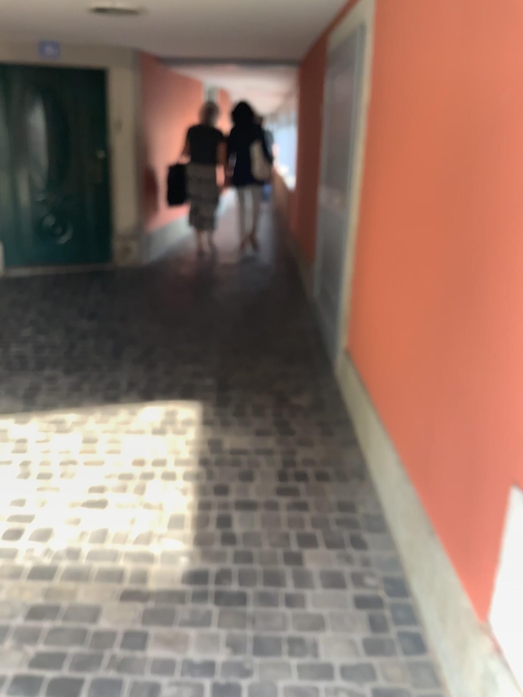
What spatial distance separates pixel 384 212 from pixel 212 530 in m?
1.52

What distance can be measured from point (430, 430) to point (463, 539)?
410 millimetres

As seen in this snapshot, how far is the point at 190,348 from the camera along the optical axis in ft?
12.7

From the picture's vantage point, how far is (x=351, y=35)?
3.43 m

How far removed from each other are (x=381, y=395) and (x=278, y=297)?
2499mm

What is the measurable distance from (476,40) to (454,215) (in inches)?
18.1

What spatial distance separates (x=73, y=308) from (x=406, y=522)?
3.33m

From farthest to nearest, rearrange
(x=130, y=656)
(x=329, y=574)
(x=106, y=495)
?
(x=106, y=495) → (x=329, y=574) → (x=130, y=656)

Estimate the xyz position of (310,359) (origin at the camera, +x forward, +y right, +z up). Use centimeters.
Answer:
(380, 32, -12)

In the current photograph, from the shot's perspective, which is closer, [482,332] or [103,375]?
[482,332]

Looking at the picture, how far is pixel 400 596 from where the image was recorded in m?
1.93

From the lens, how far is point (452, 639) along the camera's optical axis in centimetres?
158

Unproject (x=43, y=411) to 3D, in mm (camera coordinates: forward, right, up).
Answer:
(3039, -1109, -360)

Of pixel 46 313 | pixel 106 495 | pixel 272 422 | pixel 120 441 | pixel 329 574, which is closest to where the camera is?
pixel 329 574

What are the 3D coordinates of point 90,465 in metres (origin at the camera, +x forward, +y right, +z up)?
(2.57, -0.74, -0.54)

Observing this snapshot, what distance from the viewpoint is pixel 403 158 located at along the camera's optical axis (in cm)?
231

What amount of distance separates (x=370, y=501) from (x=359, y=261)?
130 cm

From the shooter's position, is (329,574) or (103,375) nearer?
(329,574)

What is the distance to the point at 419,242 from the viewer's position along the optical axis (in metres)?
2.09

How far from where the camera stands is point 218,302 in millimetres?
4812

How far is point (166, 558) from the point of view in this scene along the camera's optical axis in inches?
80.8

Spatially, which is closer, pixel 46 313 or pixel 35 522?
pixel 35 522

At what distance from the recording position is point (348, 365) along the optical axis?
10.8 feet
